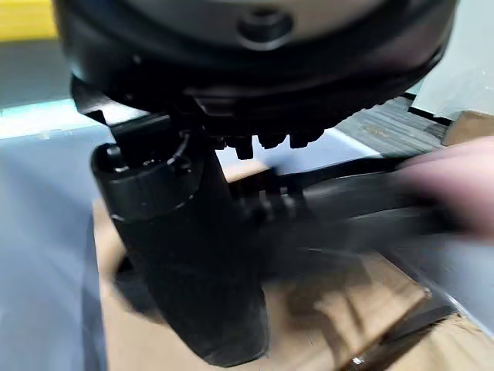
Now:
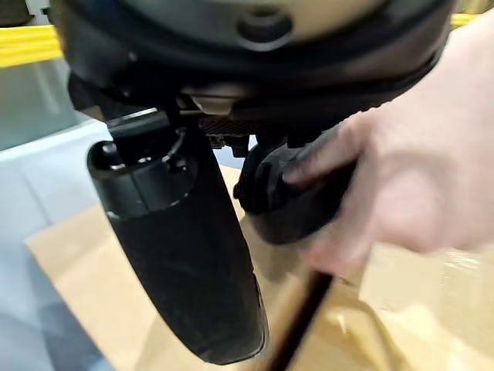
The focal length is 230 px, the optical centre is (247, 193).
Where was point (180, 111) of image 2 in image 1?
on the gripper
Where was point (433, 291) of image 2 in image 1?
out of view
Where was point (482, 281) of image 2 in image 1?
out of view
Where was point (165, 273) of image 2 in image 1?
on the gripper
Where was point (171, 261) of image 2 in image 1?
on the gripper
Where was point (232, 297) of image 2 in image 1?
on the gripper
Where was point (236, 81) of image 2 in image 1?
on the gripper
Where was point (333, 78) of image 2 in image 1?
on the gripper
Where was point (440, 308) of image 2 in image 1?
out of view
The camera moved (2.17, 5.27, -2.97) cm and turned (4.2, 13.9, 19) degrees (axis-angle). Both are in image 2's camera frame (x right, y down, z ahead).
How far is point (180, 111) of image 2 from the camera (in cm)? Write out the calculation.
Match in image 1: it moves with the camera, so can't triangulate
Estimated depth ≈ 6.0 cm
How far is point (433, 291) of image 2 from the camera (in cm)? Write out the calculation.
Match in image 1: out of view, so can't triangulate
Estimated depth ≈ 20.6 cm
